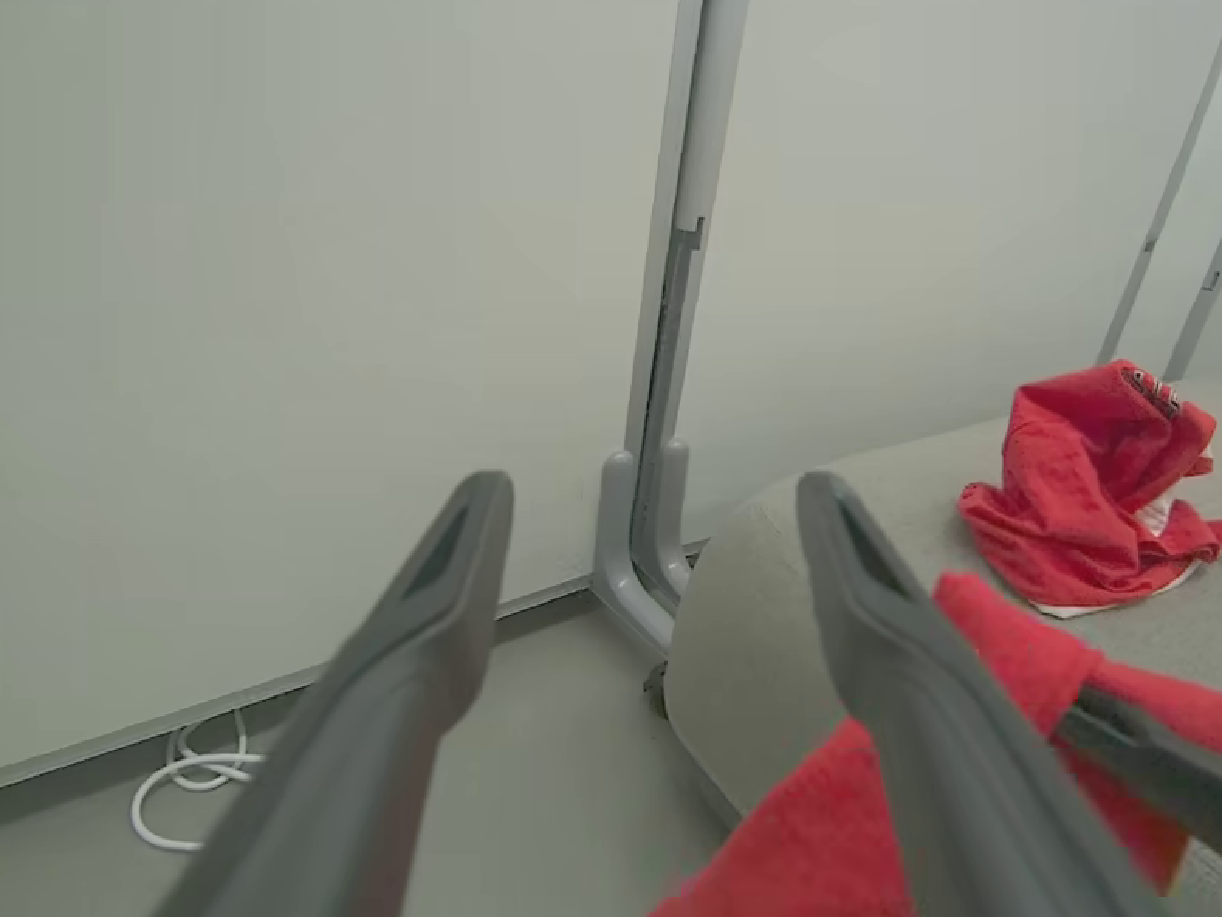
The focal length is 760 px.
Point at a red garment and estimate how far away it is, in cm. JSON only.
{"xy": [1105, 437], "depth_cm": 50.5}
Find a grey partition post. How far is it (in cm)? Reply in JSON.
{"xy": [643, 476], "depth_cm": 88.6}
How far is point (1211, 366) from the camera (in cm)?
127.8
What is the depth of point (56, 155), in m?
0.445
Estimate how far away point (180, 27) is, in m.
0.455
